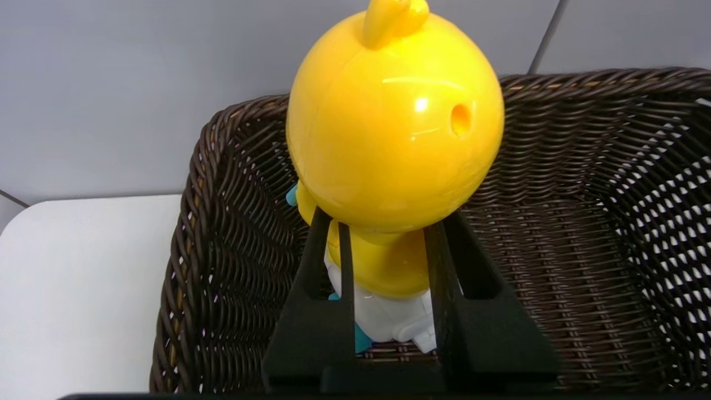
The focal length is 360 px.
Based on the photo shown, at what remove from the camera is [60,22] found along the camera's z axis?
0.168 meters

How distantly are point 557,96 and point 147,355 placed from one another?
1.009ft

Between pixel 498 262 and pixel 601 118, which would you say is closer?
pixel 601 118

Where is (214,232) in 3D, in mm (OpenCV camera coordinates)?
(-71, 15, 181)

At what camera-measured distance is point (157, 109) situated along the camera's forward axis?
8.66 inches

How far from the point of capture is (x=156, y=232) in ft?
0.966

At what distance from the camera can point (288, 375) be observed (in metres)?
0.082

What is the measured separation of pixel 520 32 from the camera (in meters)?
0.175

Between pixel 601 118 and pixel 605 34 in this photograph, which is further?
pixel 601 118

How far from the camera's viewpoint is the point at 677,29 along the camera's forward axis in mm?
176

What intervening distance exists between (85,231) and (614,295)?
404 millimetres

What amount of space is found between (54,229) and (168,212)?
0.324ft

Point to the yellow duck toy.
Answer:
(391, 122)

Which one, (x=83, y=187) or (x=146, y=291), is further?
(x=83, y=187)

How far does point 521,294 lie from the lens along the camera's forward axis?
23.7 cm

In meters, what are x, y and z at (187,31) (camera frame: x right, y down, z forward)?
(-0.082, -0.083, 0.173)

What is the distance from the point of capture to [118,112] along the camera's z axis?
22.1 centimetres

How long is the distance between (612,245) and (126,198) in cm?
38.6
